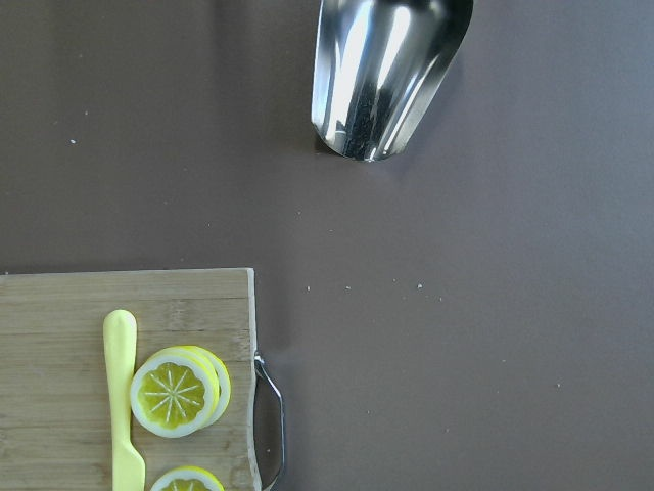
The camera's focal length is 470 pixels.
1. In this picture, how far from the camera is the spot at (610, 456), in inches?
13.4 in from the camera.
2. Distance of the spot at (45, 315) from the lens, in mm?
It's about 337 mm away.
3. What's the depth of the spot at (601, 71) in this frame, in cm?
It's 33.6 cm away.
